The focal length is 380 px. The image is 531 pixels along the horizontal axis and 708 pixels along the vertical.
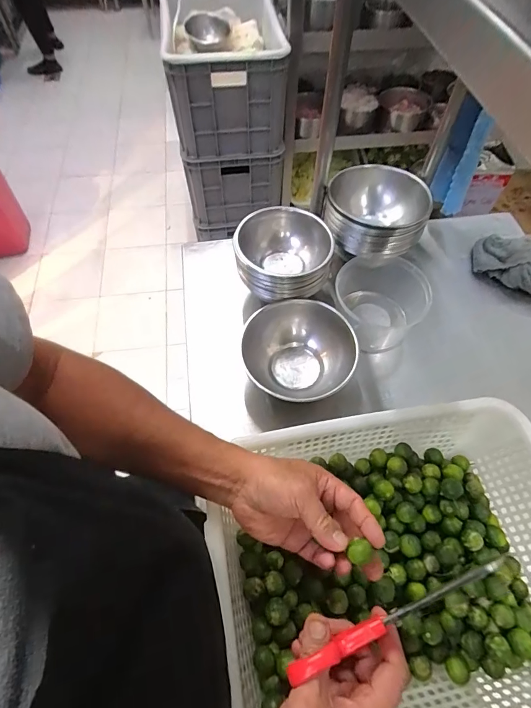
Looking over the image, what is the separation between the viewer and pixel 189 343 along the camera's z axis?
0.94 metres

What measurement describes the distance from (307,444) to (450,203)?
1.719ft

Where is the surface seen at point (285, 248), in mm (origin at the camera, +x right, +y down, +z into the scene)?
(35, -181, 656)

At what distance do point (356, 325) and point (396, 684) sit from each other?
1.400 ft

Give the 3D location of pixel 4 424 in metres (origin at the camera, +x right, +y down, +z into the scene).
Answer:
(-0.144, 0.039, 0.213)

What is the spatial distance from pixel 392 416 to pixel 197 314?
56.5 centimetres

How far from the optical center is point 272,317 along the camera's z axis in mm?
604

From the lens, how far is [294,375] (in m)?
0.61

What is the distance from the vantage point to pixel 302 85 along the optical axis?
4.599ft

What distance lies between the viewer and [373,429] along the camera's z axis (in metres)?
0.48

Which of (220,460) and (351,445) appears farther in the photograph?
(351,445)

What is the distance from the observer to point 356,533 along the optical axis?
35.8 centimetres

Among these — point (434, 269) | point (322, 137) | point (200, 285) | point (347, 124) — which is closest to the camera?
point (322, 137)

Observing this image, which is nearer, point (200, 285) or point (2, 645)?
point (2, 645)

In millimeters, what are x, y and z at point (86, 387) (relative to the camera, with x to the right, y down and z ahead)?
(-167, 31, 358)

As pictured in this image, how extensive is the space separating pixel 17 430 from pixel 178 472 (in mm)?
179

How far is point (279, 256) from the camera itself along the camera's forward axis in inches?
26.13

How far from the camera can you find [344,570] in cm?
34.8

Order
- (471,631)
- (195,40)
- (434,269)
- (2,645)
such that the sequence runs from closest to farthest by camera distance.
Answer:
(2,645), (471,631), (434,269), (195,40)

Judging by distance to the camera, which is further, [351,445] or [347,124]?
[347,124]

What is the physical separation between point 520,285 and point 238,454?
631mm

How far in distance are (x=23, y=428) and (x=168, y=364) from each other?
148.2 cm

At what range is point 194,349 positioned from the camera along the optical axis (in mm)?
944
